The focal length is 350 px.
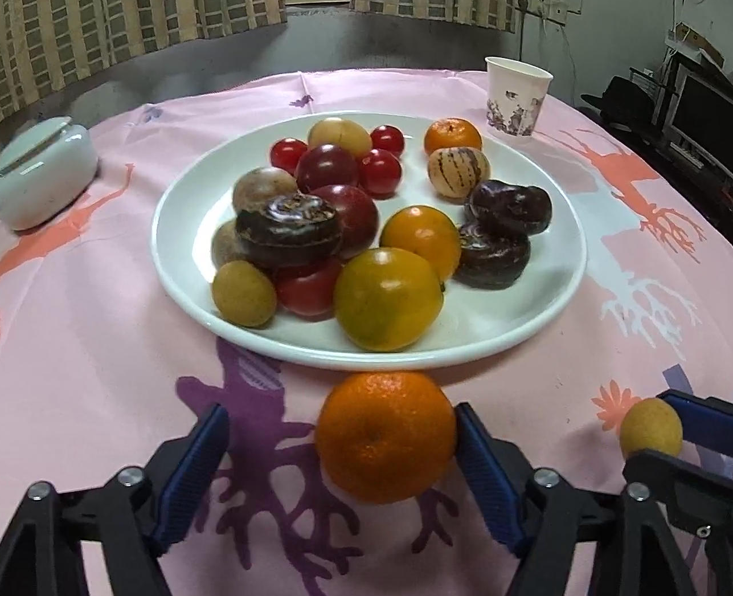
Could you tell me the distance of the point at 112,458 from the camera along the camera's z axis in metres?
0.111

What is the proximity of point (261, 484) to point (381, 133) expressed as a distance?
24.8cm

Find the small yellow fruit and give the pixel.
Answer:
(650, 428)

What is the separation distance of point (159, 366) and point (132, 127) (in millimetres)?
404

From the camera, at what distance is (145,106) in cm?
39.6

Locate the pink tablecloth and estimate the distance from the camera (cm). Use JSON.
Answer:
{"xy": [52, 408], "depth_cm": 12.0}

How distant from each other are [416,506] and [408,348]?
0.062 metres

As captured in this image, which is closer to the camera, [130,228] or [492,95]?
[130,228]

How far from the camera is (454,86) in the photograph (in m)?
0.425

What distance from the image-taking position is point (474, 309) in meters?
0.164

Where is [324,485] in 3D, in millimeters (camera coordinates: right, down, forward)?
(-14, 69, 115)

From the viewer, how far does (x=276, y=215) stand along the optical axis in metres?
0.130

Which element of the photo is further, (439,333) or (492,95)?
(492,95)

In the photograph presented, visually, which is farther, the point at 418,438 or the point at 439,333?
the point at 439,333

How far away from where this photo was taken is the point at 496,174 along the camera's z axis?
245 millimetres

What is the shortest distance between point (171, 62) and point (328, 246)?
944mm

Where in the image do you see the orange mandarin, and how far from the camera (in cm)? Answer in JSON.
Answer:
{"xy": [387, 437], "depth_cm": 9.5}

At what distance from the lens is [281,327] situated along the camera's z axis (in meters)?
0.148

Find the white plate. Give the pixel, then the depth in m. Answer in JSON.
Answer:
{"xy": [536, 317], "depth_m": 0.123}

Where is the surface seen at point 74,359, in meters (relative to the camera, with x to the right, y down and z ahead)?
(-0.159, 0.032, 0.140)

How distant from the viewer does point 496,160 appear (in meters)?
0.247
